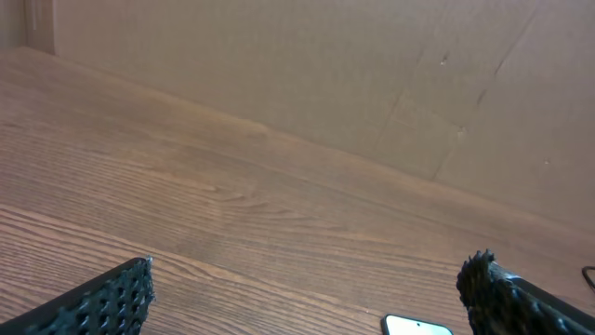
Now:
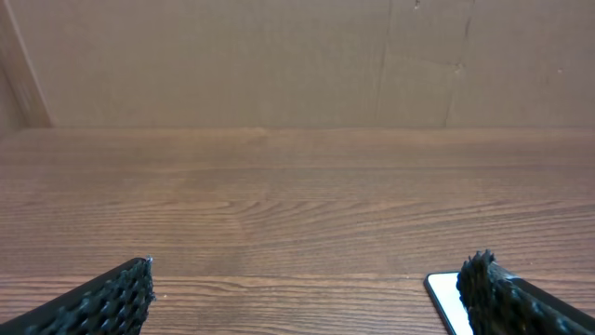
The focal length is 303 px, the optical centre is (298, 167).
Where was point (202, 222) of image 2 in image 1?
[184, 199]
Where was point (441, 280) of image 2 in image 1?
[397, 323]
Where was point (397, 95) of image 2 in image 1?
[399, 136]
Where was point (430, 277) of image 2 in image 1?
[388, 318]
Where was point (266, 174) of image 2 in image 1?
[257, 171]
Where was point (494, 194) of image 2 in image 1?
[461, 257]
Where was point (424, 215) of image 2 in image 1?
[395, 257]
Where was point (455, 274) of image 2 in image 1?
[410, 321]
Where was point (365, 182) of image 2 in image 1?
[349, 209]
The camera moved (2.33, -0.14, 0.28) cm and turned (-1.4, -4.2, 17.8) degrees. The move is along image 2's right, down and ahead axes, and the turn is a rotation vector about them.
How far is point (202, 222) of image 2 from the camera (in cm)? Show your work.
Match in image 1: (184, 199)
Lens distortion: small
With the camera's turn undone = (184, 199) rotated by (1.4, 4.2, -17.8) degrees = (222, 220)
Disparity in x = 222 - 202 = 20 px
Pixels from centre = 222 - 298 = -76 px
Depth = (focal length * move right - pixels from centre * move ahead) / disparity = (303 * 2.33 - (-76) * 0.28) / 20 = (705.99 - (-21.28)) / 20 = 727.27 / 20 = 36.4 cm
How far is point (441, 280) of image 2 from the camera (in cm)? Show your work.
Match in image 1: (397, 323)
Lens distortion: small
With the camera's turn undone = (397, 323) rotated by (1.4, 4.2, -17.8) degrees = (464, 277)
Disparity in x = 464 - 441 = 23 px
Pixels from centre = 464 - 298 = 166 px
Depth = (focal length * move right - pixels from centre * move ahead) / disparity = (303 * 2.33 - 166 * 0.28) / 23 = (705.99 - 46.48) / 23 = 659.51 / 23 = 28.7 cm
